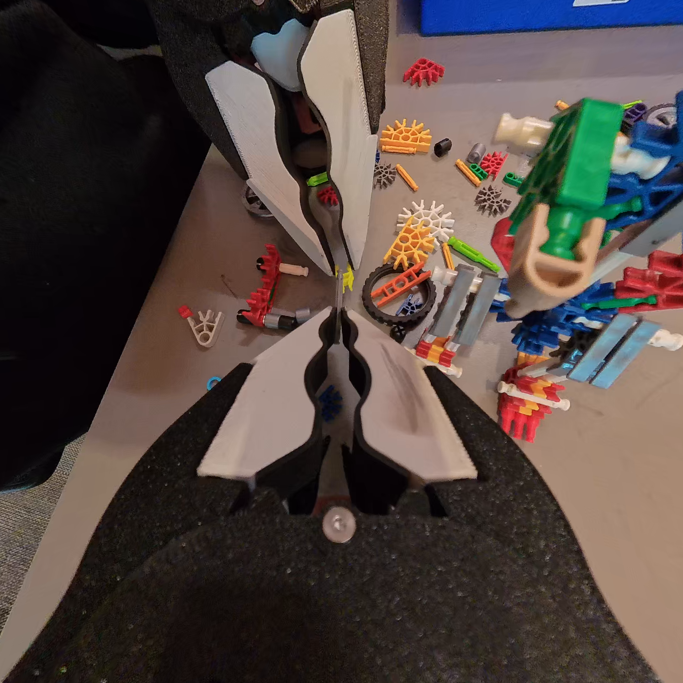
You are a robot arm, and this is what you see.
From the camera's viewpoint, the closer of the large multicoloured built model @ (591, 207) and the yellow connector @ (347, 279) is the large multicoloured built model.
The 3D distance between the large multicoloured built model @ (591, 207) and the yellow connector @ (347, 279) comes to 5.0 in.
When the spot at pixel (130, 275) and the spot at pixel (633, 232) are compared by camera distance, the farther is the spot at pixel (130, 275).
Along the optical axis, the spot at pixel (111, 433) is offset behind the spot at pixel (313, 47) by 2.3 in.
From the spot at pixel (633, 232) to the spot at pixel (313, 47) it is 5.1 in.
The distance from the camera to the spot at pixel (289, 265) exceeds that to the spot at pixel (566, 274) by 5.7 in.
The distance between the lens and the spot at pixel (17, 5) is 5.4 in.
